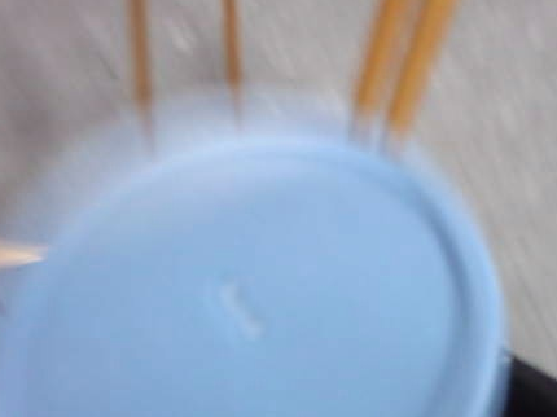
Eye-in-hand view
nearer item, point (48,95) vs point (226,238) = point (226,238)
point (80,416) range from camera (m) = 0.071
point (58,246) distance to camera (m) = 0.082
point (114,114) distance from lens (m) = 0.282
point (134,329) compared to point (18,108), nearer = point (134,329)
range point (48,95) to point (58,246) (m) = 0.226
